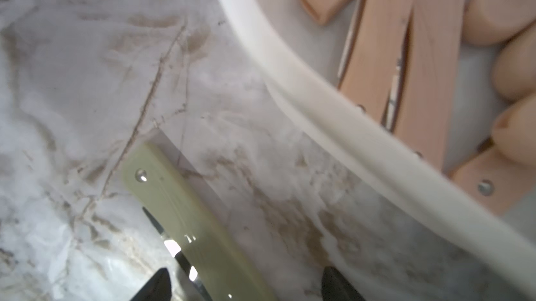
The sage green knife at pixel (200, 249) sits 1 inch from the gripper's fingertips.
